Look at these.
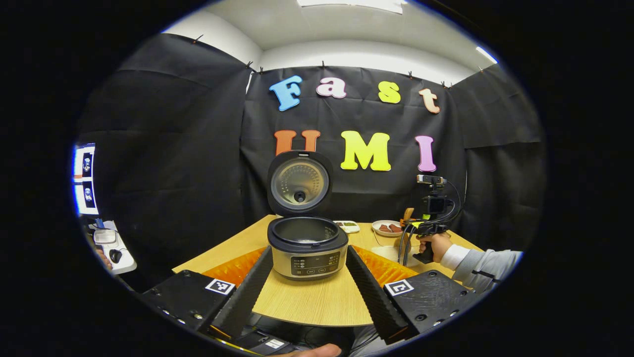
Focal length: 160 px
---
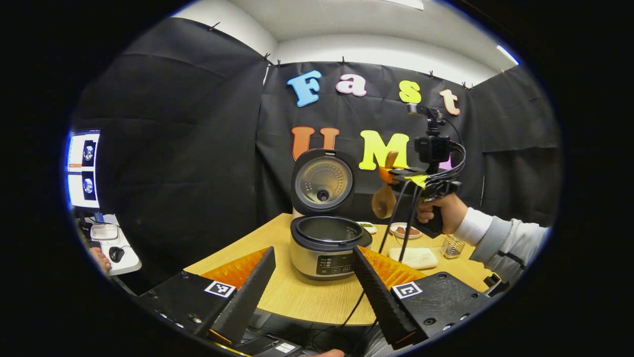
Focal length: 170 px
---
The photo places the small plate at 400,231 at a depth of 72.9 cm.
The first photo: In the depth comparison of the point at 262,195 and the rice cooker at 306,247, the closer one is the rice cooker at 306,247.
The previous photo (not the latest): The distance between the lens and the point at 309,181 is 52.2 cm.
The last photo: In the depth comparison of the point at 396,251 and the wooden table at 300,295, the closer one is the wooden table at 300,295.
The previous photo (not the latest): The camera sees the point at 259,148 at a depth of 102.7 cm.
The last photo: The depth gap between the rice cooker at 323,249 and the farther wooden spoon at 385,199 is 6.1 cm.
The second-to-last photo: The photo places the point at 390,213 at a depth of 99.0 cm.
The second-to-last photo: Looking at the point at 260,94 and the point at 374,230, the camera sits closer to the point at 374,230.
